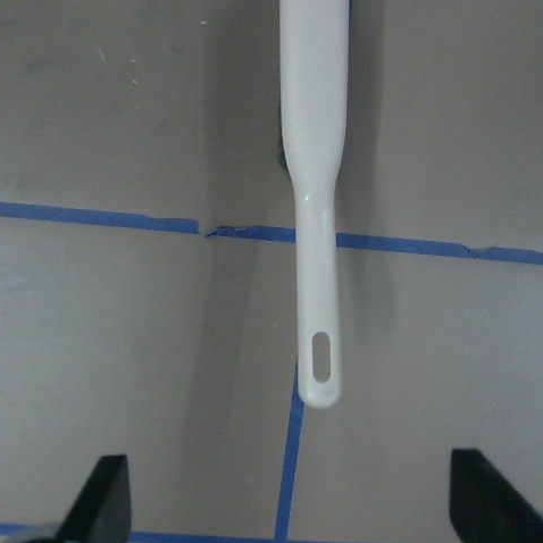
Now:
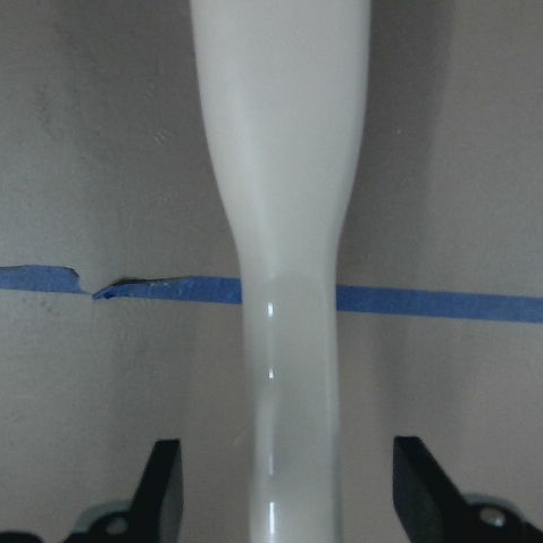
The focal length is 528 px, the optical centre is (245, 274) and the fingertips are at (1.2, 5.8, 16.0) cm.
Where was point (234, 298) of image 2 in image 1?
[278, 237]
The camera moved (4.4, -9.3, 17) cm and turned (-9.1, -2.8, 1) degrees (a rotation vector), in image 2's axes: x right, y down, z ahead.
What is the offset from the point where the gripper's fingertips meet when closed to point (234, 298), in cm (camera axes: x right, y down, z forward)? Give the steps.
Same point in image 1: (278, 237)
Lens distortion: small
With the camera's turn undone = (278, 237) rotated by (9.1, 2.8, -1) degrees = (304, 150)
Shift in y = 150 - 298 = -148 px
Pixels from centre = 150 - 274 = -124 px
Depth = (focal length · move down - pixels from centre · move ahead) / shift = (528 · (-9.3) - (-124) · 17) / (-148) = (-4910.4 - (-2108)) / (-148) = -2802.4 / (-148) = 18.9 cm
Right of the camera = (x - centre x) · depth / focal length = (234 - 245) · 18.9 / 528 = -0.4 cm
Down from the camera = (y - centre y) · depth / focal length = (298 - 274) · 18.9 / 528 = 0.9 cm
Offset = (right, down, depth) - fingertips = (-0.4, 0.9, 18.9) - (1.2, 5.8, 16.0) = (-1.6, -4.9, 2.9) cm
Would closing now pinch that exact spot? no
